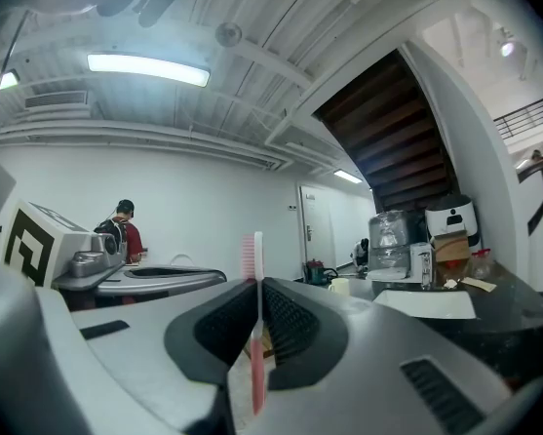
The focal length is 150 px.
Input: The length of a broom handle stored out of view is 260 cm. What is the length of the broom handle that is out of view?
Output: The broom handle is 260 cm long.
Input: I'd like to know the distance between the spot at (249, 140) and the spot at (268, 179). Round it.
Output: around 3 feet
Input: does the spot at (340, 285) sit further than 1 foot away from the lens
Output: yep
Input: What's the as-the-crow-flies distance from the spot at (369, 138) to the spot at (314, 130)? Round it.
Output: around 3 feet
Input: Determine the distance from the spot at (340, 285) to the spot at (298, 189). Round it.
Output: around 9 feet
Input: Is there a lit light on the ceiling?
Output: Yes, there is.
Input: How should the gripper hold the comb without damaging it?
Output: Grip it gently by its handle and avoid bending the thin teeth.
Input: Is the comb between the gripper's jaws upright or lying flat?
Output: The comb is upright.
